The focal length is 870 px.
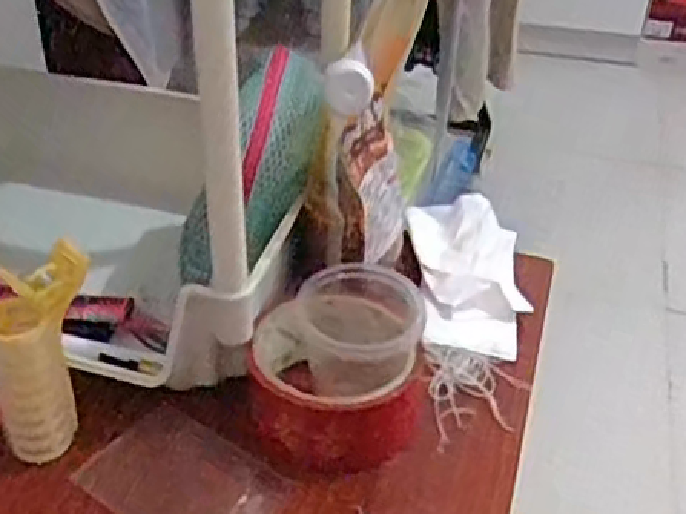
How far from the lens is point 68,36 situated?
2.001ft

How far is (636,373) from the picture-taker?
1.749 metres

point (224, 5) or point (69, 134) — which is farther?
point (69, 134)

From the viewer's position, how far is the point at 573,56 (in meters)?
2.553

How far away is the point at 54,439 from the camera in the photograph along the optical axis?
0.423 m

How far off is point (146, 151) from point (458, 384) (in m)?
0.286

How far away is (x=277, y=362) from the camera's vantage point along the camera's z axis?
487 millimetres

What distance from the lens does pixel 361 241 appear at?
1.559ft

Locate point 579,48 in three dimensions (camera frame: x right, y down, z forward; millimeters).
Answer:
(683, -605, 2569)

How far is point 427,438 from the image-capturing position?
0.459m

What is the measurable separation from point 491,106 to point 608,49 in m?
0.568

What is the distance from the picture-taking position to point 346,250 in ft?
1.545

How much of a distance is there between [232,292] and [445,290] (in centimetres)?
16.3

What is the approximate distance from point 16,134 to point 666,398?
1475mm

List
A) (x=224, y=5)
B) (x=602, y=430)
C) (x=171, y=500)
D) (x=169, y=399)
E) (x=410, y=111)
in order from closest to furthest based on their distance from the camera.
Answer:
1. (x=224, y=5)
2. (x=171, y=500)
3. (x=169, y=399)
4. (x=602, y=430)
5. (x=410, y=111)

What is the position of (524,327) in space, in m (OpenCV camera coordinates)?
(0.109, 0.043, 0.532)

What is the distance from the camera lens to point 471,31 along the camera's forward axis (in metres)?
1.524

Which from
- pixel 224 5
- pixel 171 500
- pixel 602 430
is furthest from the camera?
pixel 602 430

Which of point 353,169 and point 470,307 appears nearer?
point 353,169

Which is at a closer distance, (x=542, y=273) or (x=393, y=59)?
(x=393, y=59)

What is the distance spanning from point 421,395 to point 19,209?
33.6cm

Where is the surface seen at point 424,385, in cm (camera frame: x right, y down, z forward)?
(4.5, 7.2, 48.8)

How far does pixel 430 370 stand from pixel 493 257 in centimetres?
10.5
